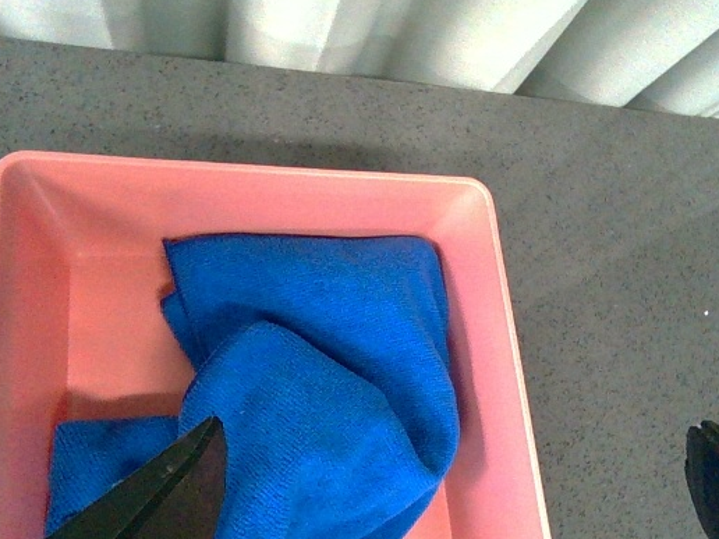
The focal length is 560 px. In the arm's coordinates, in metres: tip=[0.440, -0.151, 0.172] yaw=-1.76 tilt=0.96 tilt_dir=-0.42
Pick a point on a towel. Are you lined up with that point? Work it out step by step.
Towel: pixel (319, 390)
Going straight down, the gripper lands at: (289, 499)
Error right in the image ~ 0.011 m
Error up in the image ~ 0.054 m
Image right, in the arm's axes = (cos(yaw), sin(yaw)) = (cos(-1.76), sin(-1.76)) = (-0.188, -0.982)
Image up, in the arm's axes = (-sin(yaw), cos(yaw)) = (0.982, -0.188)
Move = error right * image right + error up * image up = 0.011 * (-0.188, -0.982) + 0.054 * (0.982, -0.188) = (0.051, -0.021) m
New position = tip + move = (0.440, -0.151) + (0.051, -0.021) = (0.491, -0.172) m
Distance to move = sqrt(0.051**2 + (-0.021)**2) = 0.055 m
Lined up (within 0.02 m)? 0.055 >= 0.02, so no
